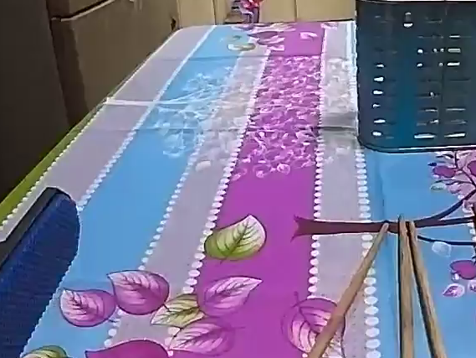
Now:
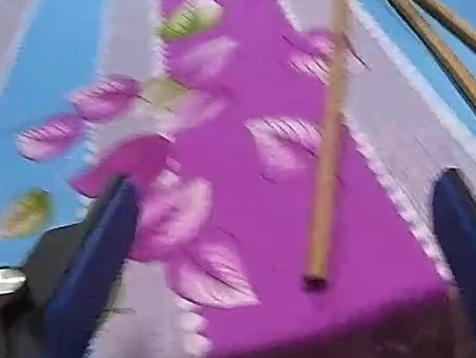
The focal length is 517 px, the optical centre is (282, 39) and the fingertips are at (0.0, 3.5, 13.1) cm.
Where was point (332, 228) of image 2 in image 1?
out of view
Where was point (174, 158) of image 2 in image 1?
out of view
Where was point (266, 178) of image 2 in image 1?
out of view
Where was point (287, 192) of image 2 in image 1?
out of view
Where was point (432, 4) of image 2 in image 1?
[428, 312]
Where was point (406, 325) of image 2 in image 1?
out of view
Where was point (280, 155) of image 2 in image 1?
out of view
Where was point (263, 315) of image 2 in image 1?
out of view
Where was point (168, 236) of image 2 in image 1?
out of view
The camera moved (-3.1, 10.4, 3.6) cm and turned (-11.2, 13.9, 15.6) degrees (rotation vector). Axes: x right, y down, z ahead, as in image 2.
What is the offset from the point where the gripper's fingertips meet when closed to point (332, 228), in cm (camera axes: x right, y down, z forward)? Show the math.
Match in image 1: out of view, so can't triangulate
Estimated depth ≈ 16.9 cm
Right of the camera ≈ 1.7 cm
Down from the camera ≈ 6.5 cm
From the fingertips = (right, down, depth) - fingertips = (1.7, 6.5, 16.9) - (0.0, 3.5, 13.1) = (1.7, 3.0, 3.8) cm
If I closed now, would that point be between the fingertips? no
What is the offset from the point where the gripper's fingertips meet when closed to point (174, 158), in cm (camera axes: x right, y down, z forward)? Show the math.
Match in image 1: out of view, so can't triangulate
Estimated depth ≈ 21.7 cm
Right of the camera ≈ -4.7 cm
Down from the camera ≈ 5.1 cm
From the fingertips = (right, down, depth) - fingertips = (-4.7, 5.1, 21.7) - (0.0, 3.5, 13.1) = (-4.7, 1.6, 8.6) cm
If I closed now, would that point be between the fingertips? no
